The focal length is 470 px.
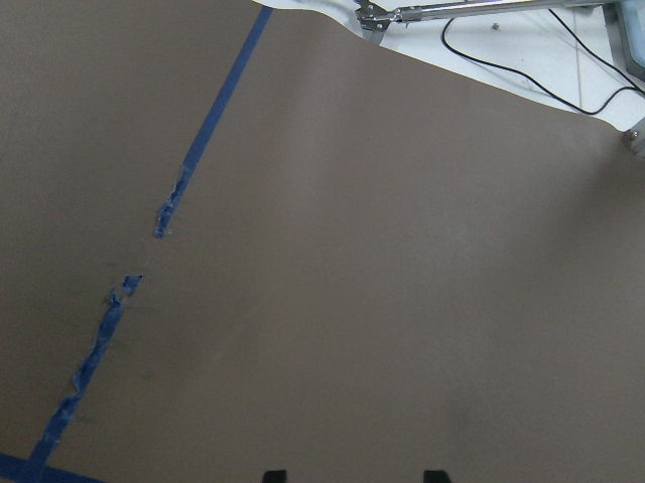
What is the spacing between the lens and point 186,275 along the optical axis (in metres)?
0.296

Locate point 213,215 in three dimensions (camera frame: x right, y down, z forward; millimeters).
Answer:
(-75, -19, 319)

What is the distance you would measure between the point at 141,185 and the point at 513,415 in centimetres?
28.8

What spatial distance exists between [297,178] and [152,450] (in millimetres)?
201

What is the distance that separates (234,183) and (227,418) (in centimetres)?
15.9

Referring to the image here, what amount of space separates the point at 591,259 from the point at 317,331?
23.7 cm

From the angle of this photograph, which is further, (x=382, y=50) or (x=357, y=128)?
(x=382, y=50)

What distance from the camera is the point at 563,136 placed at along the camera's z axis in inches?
17.28

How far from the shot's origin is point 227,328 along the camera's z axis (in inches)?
11.26

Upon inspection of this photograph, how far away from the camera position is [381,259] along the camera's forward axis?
334mm

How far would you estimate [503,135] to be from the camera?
422 millimetres

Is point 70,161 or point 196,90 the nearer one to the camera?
point 70,161

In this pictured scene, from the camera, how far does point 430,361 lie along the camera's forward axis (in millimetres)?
305

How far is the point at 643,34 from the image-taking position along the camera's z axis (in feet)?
2.344

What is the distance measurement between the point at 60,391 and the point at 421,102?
351 mm

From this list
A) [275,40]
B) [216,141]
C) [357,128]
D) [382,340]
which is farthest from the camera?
[275,40]

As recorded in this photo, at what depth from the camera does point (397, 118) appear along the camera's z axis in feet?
1.319

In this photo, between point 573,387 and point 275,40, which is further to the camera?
point 275,40

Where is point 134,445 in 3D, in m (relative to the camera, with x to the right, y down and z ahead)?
(-0.099, 0.106, 0.247)

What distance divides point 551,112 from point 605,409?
0.276 m

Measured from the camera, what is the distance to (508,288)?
1.134ft

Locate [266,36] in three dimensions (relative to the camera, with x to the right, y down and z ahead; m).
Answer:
(-0.050, -0.183, 0.412)

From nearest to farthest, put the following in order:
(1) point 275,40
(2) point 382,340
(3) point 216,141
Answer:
(2) point 382,340 < (3) point 216,141 < (1) point 275,40
